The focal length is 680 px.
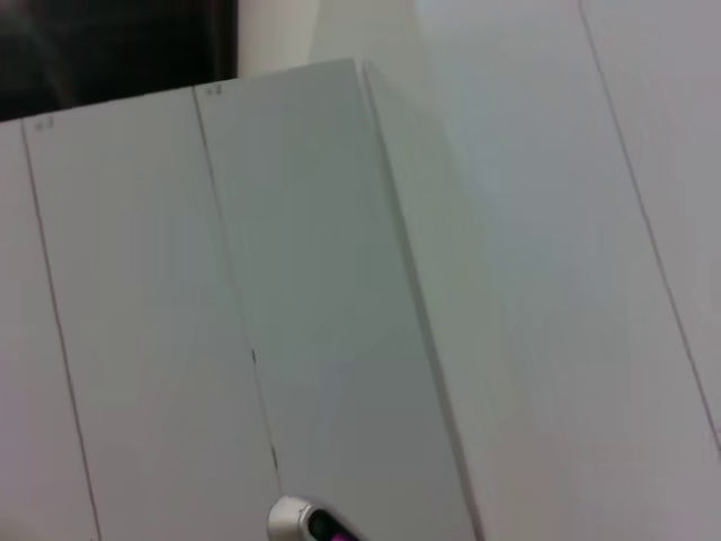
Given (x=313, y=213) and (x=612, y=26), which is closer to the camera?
(x=612, y=26)

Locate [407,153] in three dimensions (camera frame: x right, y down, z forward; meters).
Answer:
(0.077, -0.235, 1.334)

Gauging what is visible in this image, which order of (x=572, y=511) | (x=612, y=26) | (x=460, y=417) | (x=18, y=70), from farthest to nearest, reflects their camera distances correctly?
(x=18, y=70)
(x=460, y=417)
(x=572, y=511)
(x=612, y=26)

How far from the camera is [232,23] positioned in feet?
10.15

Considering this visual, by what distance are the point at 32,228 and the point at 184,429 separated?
1.730ft

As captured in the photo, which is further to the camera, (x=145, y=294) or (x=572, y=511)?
(x=145, y=294)

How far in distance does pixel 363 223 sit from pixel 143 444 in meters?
0.63

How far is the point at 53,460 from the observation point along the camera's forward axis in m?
1.35

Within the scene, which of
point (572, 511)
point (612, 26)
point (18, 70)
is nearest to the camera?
point (612, 26)

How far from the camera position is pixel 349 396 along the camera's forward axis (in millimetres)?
1376

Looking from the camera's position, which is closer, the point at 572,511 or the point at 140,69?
the point at 572,511

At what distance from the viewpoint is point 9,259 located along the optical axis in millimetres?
1417

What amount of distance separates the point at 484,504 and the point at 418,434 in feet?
0.60

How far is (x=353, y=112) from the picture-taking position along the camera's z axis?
1.48 m

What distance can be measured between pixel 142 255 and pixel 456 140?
2.461ft

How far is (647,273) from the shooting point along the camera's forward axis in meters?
0.66

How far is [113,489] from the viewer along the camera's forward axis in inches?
53.04

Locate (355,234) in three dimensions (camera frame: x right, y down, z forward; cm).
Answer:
(-2.6, -8.2, 143.2)

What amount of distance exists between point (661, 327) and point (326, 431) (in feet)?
2.75

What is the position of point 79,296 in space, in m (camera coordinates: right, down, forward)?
(-0.590, 0.047, 1.407)

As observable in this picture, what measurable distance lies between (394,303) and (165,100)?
0.66 m

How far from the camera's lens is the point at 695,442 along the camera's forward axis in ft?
2.11

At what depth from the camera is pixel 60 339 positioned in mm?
1393
